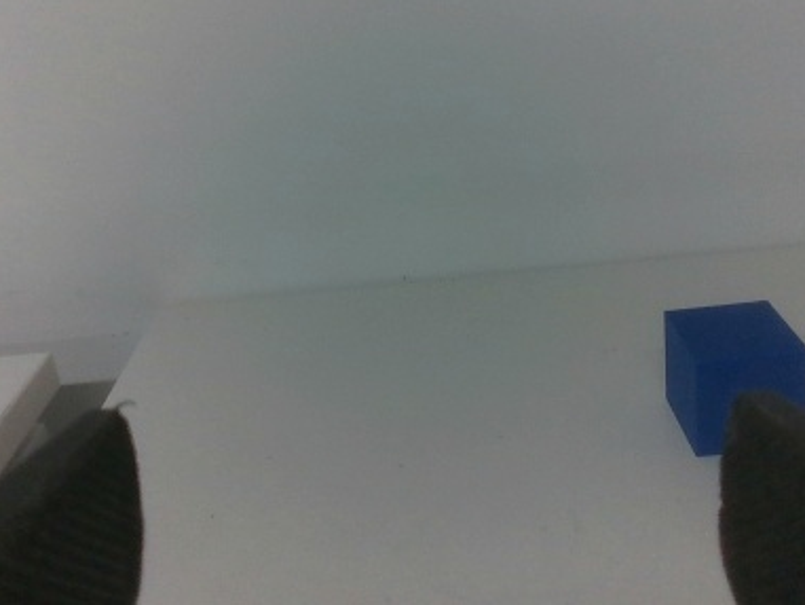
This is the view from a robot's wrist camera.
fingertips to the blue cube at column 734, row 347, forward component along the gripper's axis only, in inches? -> Around 11.2 in
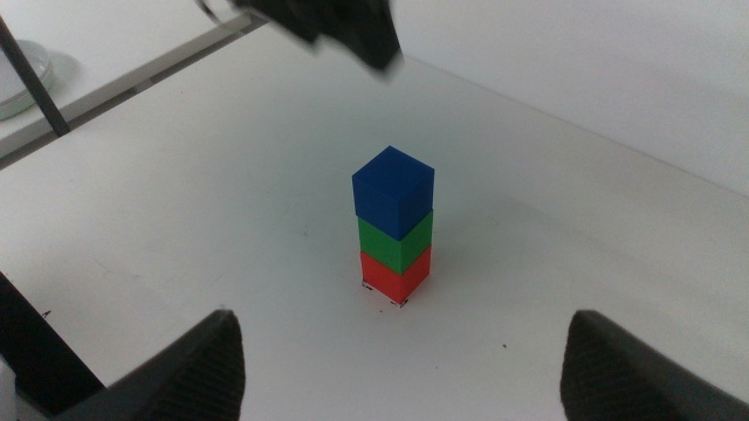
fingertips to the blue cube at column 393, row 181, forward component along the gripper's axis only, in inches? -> Around 12.3 in
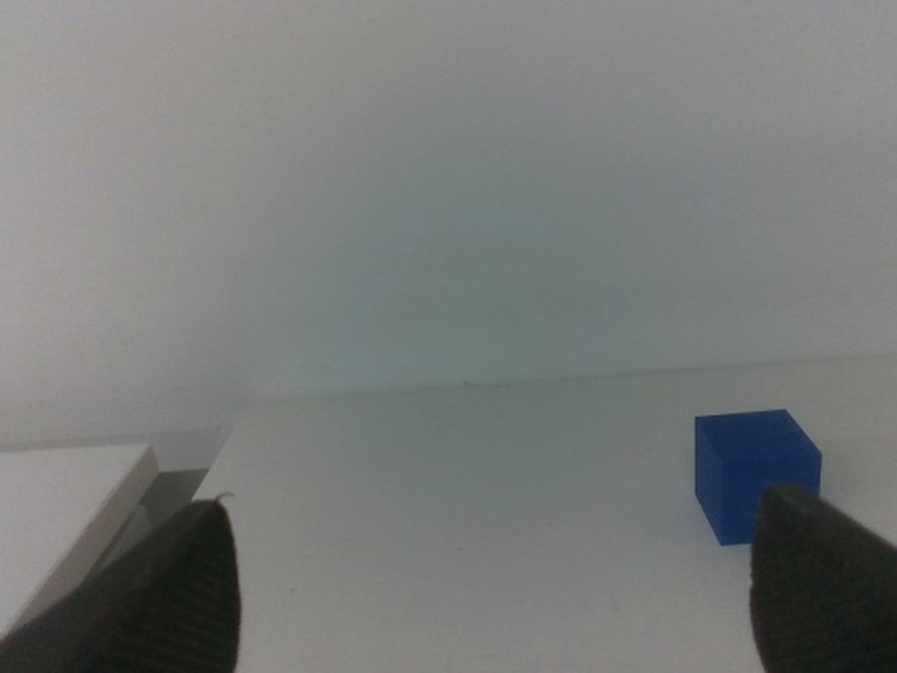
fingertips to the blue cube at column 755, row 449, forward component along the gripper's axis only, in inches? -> Around 11.2 in
